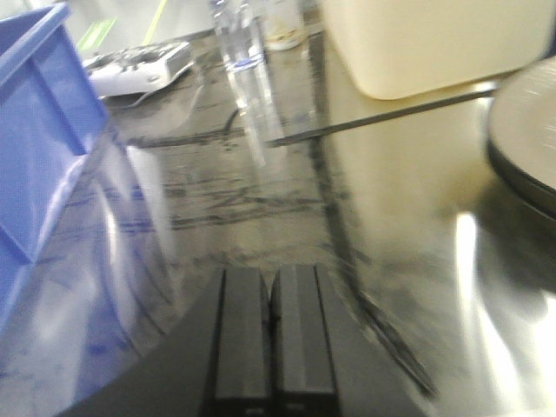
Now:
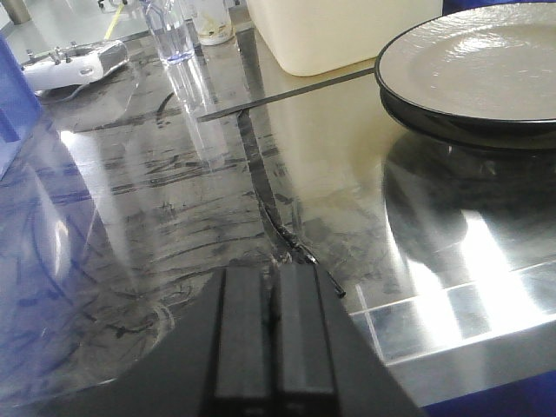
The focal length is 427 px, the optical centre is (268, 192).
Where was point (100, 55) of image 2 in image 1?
[167, 60]
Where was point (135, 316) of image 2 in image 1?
hidden
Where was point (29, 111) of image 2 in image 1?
[94, 117]
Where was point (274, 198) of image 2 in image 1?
[354, 255]
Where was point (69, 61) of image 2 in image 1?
[136, 68]
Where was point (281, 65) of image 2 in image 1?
[356, 83]
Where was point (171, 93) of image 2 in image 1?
[237, 108]
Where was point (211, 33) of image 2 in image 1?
[280, 38]
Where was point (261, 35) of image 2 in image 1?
[335, 42]
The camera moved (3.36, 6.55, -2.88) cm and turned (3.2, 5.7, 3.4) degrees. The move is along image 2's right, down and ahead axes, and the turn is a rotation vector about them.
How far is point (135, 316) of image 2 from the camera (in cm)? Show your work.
Match in image 1: hidden, so can't triangulate
Depth ≈ 32.1 cm
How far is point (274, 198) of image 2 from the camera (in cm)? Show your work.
Match in image 1: (354, 255)
Lens distortion: small
Without the rotation = (354, 255) rotated by (-3.2, -5.7, -3.4) degrees = (315, 274)
Shift in y = 274 − 198 = 76 px
Pixels from centre = 274 − 192 = 82 px
Depth = (focal length × move down − pixels from centre × move ahead) / shift = (427 × 6.55 − 82 × (-2.88)) / 76 = (2796.85 − (-236.16)) / 76 = 3033.01 / 76 = 39.9 cm
